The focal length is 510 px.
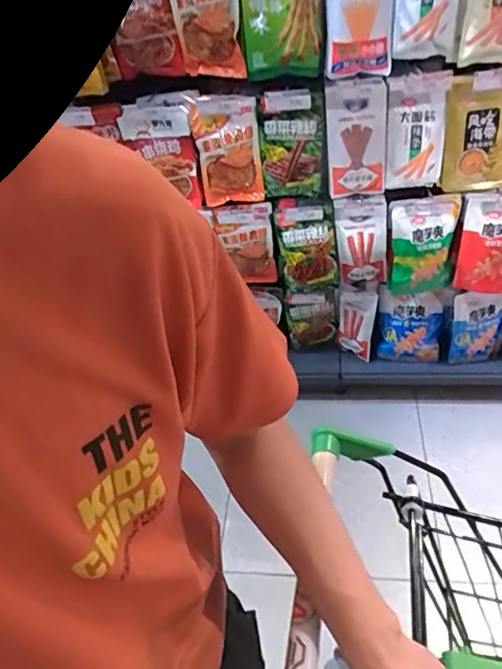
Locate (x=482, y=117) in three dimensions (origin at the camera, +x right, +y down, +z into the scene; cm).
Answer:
(54.8, -51.4, 117.3)

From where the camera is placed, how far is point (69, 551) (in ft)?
0.865

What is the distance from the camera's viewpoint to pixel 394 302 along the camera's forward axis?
155.1 cm

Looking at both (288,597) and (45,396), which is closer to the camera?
(45,396)

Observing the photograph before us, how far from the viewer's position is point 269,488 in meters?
0.431

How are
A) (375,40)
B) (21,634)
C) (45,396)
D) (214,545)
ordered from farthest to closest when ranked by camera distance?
(375,40), (214,545), (21,634), (45,396)

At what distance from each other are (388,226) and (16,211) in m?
1.310

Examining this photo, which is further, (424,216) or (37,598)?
(424,216)

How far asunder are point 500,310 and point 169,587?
4.665 feet

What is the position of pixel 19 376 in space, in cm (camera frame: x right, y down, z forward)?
(-9.5, 1.7, 21.4)

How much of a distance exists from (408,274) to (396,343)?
0.278 metres

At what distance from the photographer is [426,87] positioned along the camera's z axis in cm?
113.4

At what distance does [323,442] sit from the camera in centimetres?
54.8

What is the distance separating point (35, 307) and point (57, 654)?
0.197 m

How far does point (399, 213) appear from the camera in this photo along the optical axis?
1.357m

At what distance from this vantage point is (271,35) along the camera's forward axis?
113.0 centimetres

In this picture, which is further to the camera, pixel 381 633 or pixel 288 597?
pixel 288 597

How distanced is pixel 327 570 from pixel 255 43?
3.674 ft

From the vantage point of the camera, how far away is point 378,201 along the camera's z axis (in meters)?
1.342

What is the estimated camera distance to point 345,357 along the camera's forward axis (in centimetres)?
168.5

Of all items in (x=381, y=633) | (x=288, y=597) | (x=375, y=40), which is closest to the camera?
(x=381, y=633)

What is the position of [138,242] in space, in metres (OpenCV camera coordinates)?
(-0.051, -0.042, 0.232)

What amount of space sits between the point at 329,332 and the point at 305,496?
1.293 meters
